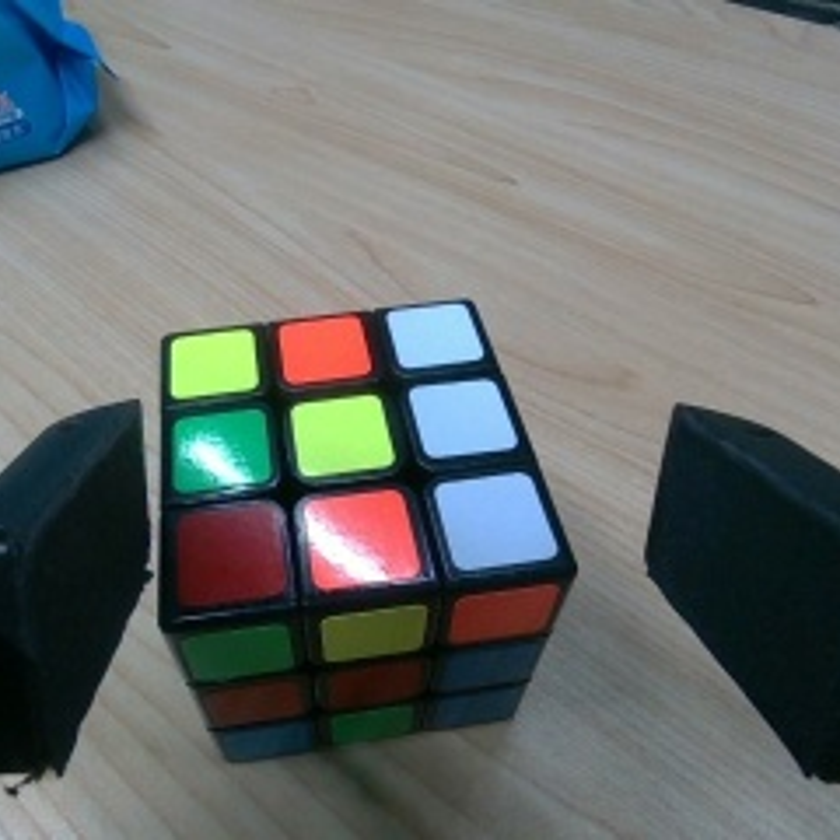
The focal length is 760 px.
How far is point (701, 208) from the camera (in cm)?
24.5
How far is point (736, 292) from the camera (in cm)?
21.8
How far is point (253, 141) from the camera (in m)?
0.282
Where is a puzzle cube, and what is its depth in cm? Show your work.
Pixel: (369, 568)
Edge pixels: (162, 554), (547, 499)
Size in pixels = √((547 - 162)² + (554 - 499)²) = 389 px
True size ≈ 4.6 cm
Depth = focal length · true size / size in pixels = 760 · 4.6 / 389 = 9.0 cm
